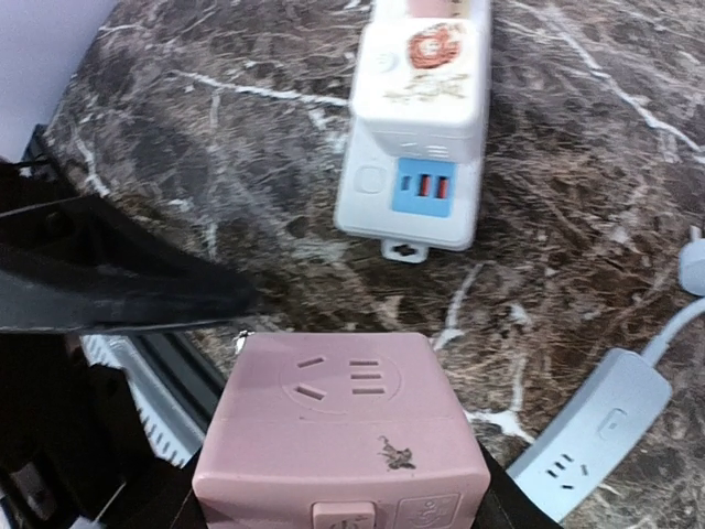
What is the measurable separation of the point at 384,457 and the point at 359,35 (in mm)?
286

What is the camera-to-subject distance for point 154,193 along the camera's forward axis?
1.053 feet

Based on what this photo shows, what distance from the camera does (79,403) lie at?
10.7cm

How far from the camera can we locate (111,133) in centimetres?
36.1

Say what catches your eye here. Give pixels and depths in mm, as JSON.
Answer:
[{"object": "plug", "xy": [348, 440], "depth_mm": 72}]

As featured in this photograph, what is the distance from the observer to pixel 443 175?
19.8 centimetres

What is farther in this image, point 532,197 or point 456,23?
point 532,197

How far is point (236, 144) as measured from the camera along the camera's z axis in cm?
28.9

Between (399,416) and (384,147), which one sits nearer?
(399,416)

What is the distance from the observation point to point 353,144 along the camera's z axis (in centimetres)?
21.9

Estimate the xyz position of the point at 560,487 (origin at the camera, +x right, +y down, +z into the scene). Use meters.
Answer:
(0.122, 0.125, 0.163)

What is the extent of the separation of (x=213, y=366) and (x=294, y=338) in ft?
0.665

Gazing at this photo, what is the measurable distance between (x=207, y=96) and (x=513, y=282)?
29.5 centimetres

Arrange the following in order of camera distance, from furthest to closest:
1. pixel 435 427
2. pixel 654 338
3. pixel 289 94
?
pixel 289 94
pixel 654 338
pixel 435 427

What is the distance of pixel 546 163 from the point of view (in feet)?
0.669

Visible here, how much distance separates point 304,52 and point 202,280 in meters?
0.262

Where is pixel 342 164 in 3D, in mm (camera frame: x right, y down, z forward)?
(0, -69, 253)

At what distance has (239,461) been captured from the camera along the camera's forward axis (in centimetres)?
6.5
